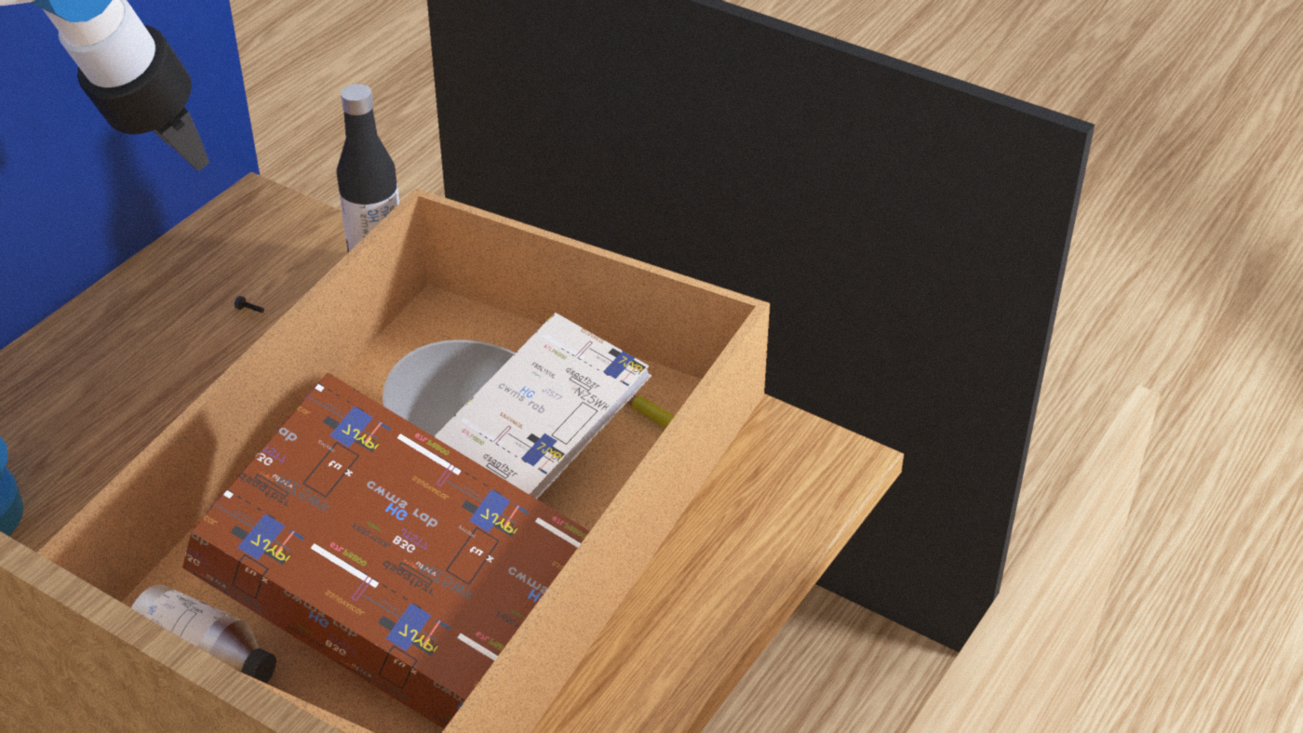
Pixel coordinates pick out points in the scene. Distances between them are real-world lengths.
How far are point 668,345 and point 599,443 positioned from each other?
0.132 m

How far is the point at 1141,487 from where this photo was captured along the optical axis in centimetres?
263.5

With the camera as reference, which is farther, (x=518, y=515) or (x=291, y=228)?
(x=291, y=228)

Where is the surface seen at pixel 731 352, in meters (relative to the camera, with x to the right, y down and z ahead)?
(0.074, -0.013, 1.644)

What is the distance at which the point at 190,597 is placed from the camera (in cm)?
150.6

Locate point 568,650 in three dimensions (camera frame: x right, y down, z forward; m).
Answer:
(-0.070, 0.238, 1.489)

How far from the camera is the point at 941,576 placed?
2.334 m

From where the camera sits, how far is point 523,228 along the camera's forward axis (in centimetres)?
178.2

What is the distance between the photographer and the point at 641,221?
2267mm

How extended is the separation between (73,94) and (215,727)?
93.9 centimetres

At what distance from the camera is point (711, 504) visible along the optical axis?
1664 millimetres

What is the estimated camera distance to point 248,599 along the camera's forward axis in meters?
1.456

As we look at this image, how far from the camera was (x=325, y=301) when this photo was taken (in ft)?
5.648

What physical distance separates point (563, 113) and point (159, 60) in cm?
75.2

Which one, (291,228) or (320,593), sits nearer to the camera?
(320,593)

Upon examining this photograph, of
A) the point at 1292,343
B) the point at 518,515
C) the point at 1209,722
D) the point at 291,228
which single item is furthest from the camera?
the point at 1292,343

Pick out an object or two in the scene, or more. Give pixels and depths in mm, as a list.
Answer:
- bolt (243, 303): 1865 mm
- box (382, 549): 1475 mm

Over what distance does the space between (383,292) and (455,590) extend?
1.469 feet
